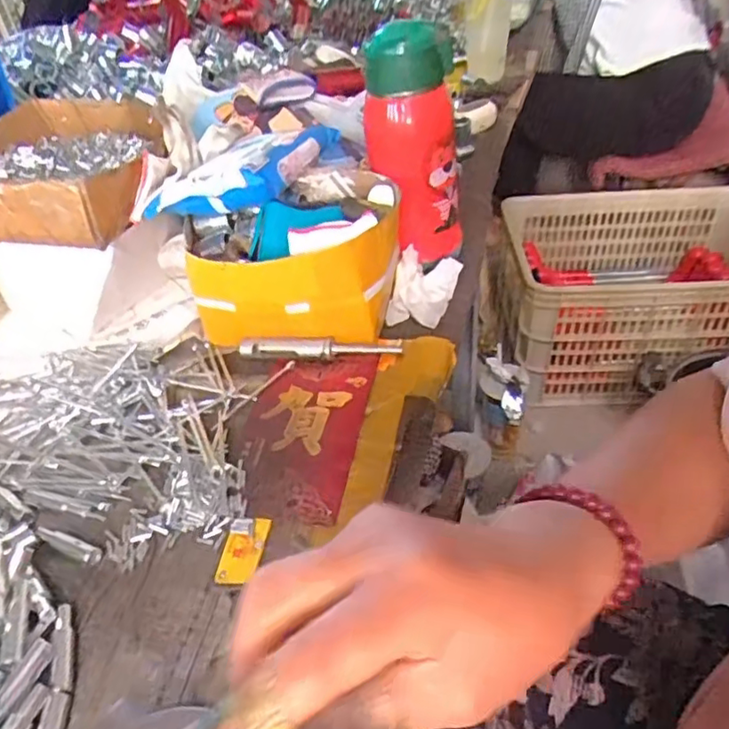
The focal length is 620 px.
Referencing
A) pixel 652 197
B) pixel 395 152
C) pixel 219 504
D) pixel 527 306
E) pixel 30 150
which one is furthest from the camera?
pixel 652 197

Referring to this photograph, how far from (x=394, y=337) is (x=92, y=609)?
29.6cm

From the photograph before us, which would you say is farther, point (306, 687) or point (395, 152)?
point (395, 152)

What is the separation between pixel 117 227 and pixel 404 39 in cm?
28.0

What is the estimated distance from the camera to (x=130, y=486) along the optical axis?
42.8cm

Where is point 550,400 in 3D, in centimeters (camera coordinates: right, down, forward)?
(37.1, 7.2, 123.5)

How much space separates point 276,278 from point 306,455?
0.136m

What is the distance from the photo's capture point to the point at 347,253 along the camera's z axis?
1.523 ft

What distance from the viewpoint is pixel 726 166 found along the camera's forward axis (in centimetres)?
152.3

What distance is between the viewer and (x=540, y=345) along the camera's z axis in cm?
115.1

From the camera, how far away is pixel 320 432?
43.6 cm

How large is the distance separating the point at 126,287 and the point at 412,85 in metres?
0.329

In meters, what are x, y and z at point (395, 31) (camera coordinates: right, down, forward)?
(0.024, -0.258, 0.477)

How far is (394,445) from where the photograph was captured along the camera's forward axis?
0.427 metres

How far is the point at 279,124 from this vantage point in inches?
26.74

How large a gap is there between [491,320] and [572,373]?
0.203 metres

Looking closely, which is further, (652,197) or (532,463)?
(652,197)

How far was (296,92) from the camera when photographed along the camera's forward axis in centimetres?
69.2

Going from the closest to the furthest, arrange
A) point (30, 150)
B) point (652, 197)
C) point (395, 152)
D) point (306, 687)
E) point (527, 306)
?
1. point (306, 687)
2. point (395, 152)
3. point (30, 150)
4. point (527, 306)
5. point (652, 197)

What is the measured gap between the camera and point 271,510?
398 mm

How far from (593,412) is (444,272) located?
2.689 feet

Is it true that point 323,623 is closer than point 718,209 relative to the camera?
Yes

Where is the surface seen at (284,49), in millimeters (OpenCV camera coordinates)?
(-123, -480, 938)
